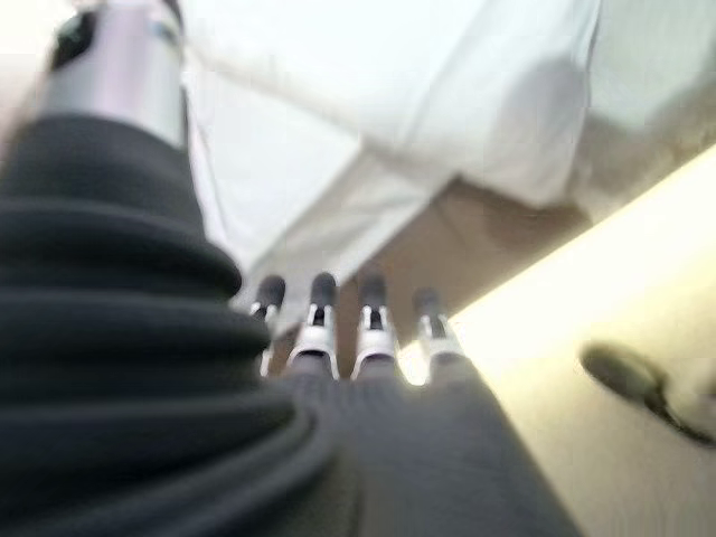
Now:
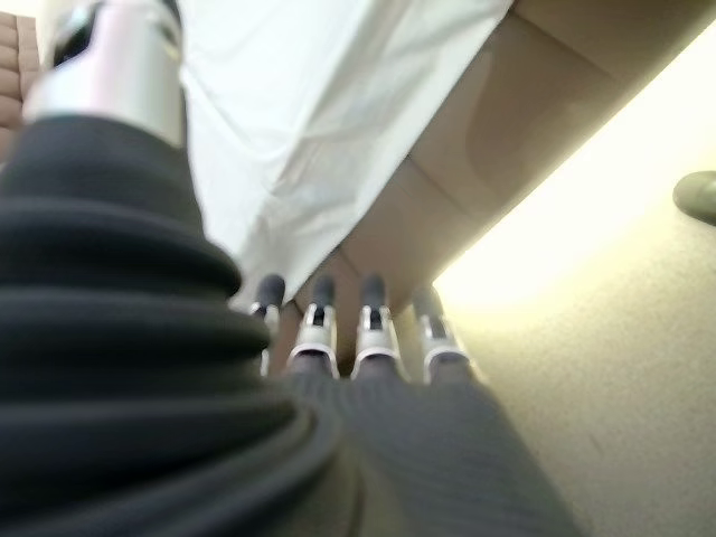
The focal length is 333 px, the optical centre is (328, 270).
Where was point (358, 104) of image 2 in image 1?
[321, 255]
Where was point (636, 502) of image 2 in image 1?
out of view
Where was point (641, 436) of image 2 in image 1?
out of view
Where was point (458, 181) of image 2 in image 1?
hidden
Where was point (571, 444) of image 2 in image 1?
out of view
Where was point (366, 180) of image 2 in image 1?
hidden
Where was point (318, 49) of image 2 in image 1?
[295, 220]
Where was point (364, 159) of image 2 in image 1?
hidden
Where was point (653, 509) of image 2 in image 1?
out of view
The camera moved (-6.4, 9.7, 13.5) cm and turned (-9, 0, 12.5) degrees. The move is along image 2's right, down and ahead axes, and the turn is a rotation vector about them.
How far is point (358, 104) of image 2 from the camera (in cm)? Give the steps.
Same point in image 1: (321, 255)
Lens distortion: small
Without the rotation = (321, 255) rotated by (9, 0, -12.5) degrees = (312, 204)
Shift in y = 204 − 104 = 100 px
Pixels from centre = 204 − 270 = -66 px
Depth = (focal length × move down − pixels from centre × move ahead) ÷ shift = (333 × 9.7 − (-66) × 13.5) ÷ 100 = (3230.1 − (-891)) ÷ 100 = 4121.1 ÷ 100 = 41.2 cm
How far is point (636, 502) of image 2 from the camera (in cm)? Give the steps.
Same point in image 1: out of view, so can't triangulate
Depth ≈ 43.5 cm
